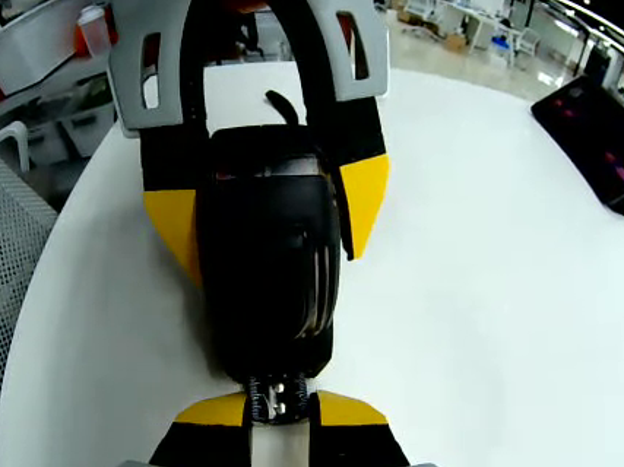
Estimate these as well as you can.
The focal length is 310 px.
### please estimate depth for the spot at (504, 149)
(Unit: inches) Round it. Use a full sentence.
Measured from the camera, the spot at (504, 149) is 11 inches away.

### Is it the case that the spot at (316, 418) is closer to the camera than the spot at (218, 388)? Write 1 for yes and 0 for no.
1

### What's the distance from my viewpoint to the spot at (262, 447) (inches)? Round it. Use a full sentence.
The distance from the camera to the spot at (262, 447) is 4 inches.

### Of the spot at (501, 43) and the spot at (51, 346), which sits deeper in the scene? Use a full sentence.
Of the spot at (501, 43) and the spot at (51, 346), the one with the larger depth is the spot at (501, 43).

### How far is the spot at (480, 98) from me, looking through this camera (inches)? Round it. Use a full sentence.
The spot at (480, 98) lies at roughly 14 inches from the camera.

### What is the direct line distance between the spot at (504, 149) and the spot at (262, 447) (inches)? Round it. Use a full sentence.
The direct distance between the spot at (504, 149) and the spot at (262, 447) works out to 13 inches.

